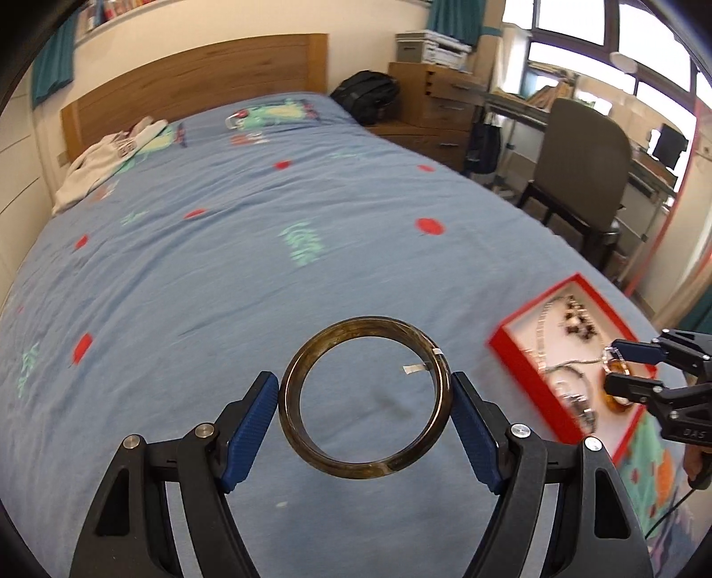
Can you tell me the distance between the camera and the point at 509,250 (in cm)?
38.9

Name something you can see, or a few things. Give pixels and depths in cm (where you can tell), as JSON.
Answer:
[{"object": "wooden dresser", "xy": [441, 107], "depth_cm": 129.2}, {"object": "chair", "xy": [583, 165]}, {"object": "box", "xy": [516, 356], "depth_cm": 23.3}, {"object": "blue bedspread", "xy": [223, 267], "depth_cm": 32.1}, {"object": "dark brown bangle", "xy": [312, 449]}]

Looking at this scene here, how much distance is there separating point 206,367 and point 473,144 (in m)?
1.735

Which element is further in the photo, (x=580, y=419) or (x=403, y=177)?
(x=403, y=177)

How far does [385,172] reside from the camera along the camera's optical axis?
57.3 cm

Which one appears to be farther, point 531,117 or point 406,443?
point 531,117

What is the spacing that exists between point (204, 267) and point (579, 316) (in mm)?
519

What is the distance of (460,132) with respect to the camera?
58.13 inches

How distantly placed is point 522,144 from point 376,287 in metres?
1.800

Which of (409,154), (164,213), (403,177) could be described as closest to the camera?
(164,213)

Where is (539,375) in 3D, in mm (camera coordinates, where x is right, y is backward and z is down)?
(166, -210, 67)

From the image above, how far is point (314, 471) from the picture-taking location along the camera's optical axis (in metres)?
0.177

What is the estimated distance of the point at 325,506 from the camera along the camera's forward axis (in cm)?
16.0

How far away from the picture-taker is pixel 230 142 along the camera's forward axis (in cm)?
73.4

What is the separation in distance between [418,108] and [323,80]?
58.3 centimetres

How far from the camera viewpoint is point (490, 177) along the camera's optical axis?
5.409 feet

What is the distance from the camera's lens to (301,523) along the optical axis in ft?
0.489

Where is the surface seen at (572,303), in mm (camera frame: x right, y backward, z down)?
(299, -304, 0)
